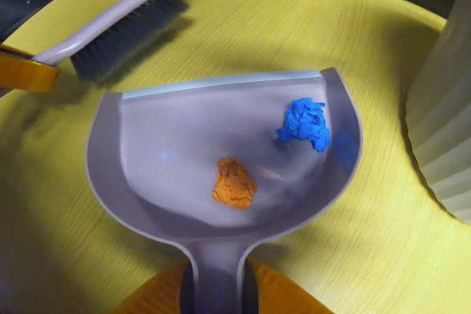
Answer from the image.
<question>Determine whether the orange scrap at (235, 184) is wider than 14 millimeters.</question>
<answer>Yes</answer>
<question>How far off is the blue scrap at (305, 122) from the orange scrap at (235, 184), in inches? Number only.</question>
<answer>2.7</answer>
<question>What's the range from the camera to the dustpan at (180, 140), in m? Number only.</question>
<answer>0.187</answer>
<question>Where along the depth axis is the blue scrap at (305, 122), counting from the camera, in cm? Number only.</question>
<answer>17.1</answer>
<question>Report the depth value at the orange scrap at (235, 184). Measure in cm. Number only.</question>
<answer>17.1</answer>
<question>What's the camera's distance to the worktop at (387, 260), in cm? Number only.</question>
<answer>13.7</answer>
